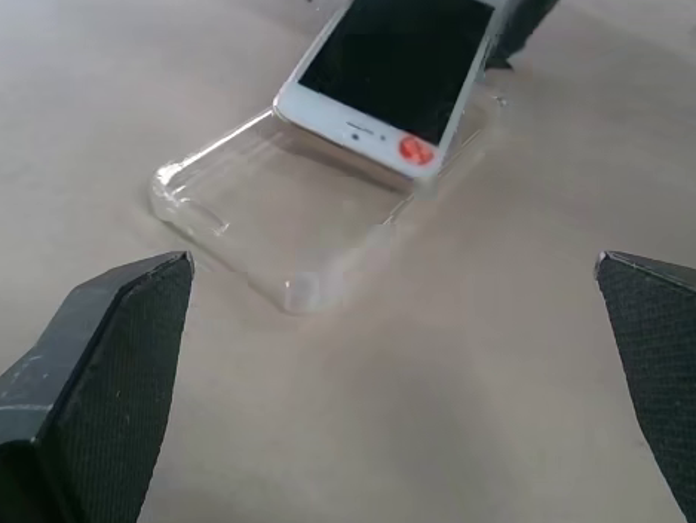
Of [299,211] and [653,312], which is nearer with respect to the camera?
[653,312]

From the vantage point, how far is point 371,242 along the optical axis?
16.1 centimetres

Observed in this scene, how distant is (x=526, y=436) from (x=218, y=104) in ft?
0.43

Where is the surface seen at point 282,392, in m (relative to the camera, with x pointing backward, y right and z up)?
(-0.127, -0.014, -0.028)

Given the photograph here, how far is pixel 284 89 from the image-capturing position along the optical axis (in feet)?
0.60

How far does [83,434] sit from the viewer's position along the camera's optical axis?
0.06 metres

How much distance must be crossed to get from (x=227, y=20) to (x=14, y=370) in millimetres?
187

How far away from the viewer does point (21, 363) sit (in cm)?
6.3

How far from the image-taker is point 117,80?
0.596 ft

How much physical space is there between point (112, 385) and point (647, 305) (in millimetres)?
73

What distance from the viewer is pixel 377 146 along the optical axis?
0.18 meters

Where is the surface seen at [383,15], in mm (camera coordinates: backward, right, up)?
(-209, 13, 89)

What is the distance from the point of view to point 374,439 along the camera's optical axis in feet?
0.41

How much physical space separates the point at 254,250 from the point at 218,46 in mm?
94

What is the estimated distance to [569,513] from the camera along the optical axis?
11.8 centimetres

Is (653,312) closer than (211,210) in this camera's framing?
Yes

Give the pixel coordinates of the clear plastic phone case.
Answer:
(269, 211)
